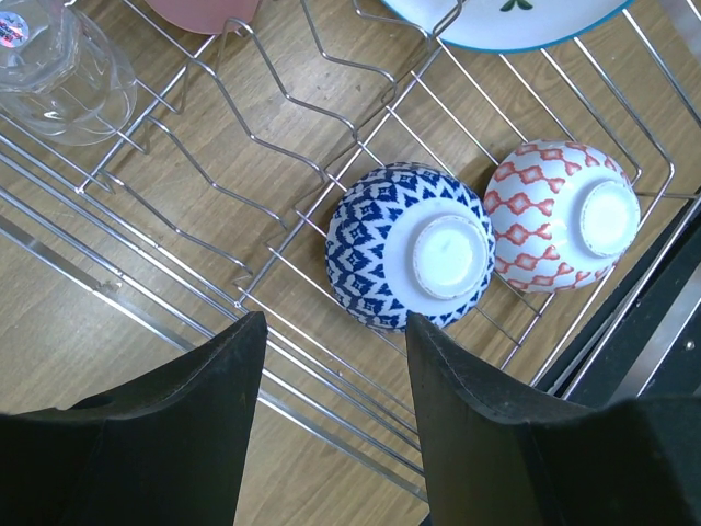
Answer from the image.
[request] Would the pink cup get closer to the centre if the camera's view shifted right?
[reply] no
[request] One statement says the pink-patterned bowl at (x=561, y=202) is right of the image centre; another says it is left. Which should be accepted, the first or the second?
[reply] the first
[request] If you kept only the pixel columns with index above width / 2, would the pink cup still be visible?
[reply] no
